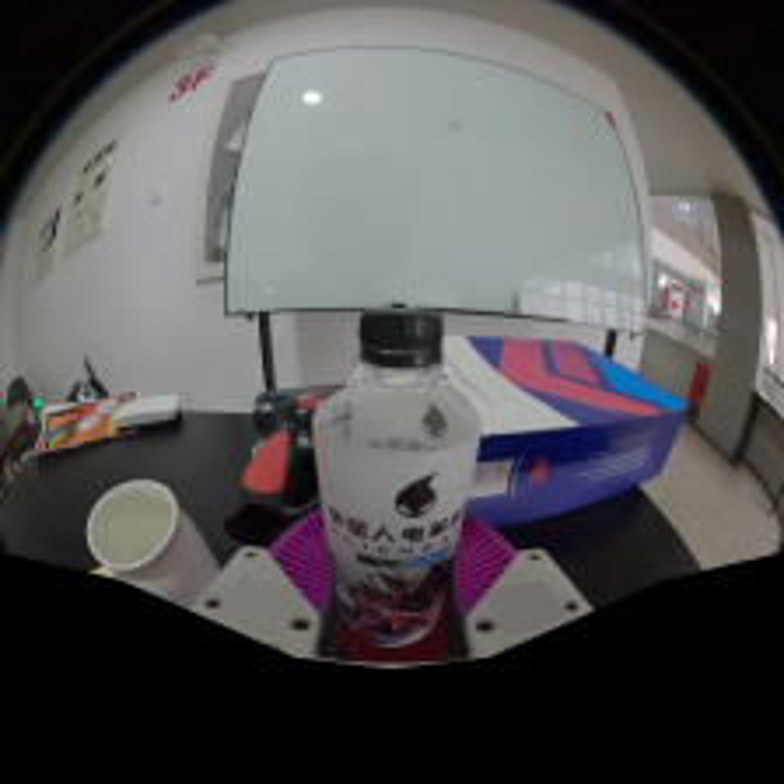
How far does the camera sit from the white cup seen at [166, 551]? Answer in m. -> Roughly 0.112 metres from the viewpoint.
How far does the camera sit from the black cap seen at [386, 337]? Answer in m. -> Roughly 0.091 metres from the viewpoint.
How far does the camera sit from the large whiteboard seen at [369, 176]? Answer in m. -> Roughly 0.574 metres from the viewpoint.
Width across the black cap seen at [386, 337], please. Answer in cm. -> Maybe 1.7 centimetres.
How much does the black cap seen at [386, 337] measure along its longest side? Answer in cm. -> That's around 2.5 centimetres.
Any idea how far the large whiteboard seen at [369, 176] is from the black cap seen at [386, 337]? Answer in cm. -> Best guess: 67.9 centimetres.
